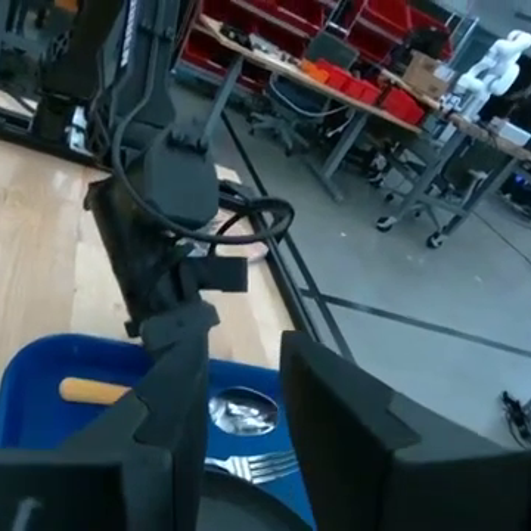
Input: how far left-right is the orange handle at pixel [84, 391] relative to the hand
[millimeters] Format: JSON Use signs: + is left.
Output: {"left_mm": 110}
Input: What's the lateral misalignment of the fork relative to the jaws (millimeters)? Format: JSON Use signs: + is left.
Output: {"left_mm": -46}
Input: What is the forward (approach-axis) distance from the jaw tips to the fork (millimeters)? Format: JSON
Output: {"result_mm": 247}
Input: how far ahead along the gripper direction is the orange handle at pixel [84, 391]
[millimeters] Format: JSON
Output: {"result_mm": 259}
Input: Vertically, in the tool's frame, how far is it from the tool tip's line to the orange handle at pixel [84, 391] (millimeters)? Format: JSON Use signs: + is down.
Output: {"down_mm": 194}
Input: on the wrist cam picture how far up or down is the fork from where the fingers aim
[millimeters] Format: JSON Count down as positive.
Output: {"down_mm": 271}
